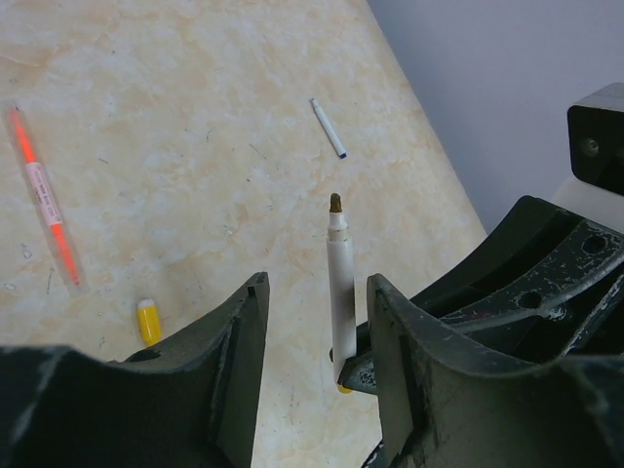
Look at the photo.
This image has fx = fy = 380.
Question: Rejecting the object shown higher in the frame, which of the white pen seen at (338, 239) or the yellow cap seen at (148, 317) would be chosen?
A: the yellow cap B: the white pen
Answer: A

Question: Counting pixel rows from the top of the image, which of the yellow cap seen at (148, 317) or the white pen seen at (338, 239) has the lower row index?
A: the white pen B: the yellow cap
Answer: A

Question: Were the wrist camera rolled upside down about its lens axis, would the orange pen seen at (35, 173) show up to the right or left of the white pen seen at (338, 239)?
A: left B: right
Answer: B

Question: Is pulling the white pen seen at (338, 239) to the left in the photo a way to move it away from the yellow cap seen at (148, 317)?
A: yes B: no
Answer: B

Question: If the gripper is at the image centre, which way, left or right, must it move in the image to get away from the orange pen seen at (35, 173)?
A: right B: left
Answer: A

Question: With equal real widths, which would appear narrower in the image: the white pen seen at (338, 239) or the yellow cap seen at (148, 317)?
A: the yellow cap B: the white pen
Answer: A

